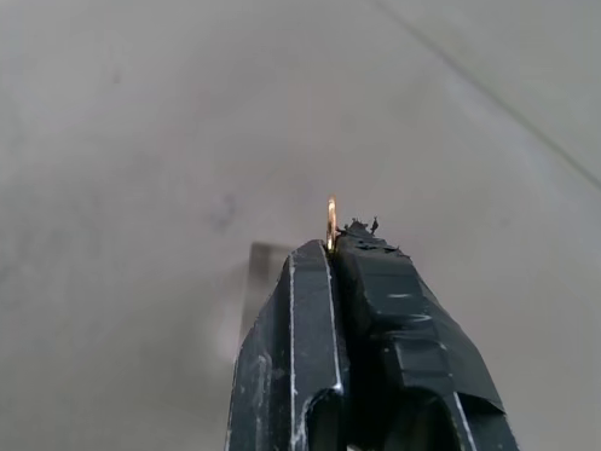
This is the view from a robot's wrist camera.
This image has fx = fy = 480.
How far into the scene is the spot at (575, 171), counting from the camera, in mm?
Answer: 168 millimeters
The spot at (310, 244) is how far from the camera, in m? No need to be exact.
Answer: 0.09 meters
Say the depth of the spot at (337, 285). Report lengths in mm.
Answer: 77 millimeters
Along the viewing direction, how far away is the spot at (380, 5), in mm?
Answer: 174 millimeters
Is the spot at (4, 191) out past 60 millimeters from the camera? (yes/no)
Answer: yes
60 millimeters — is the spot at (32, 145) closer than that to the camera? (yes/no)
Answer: no
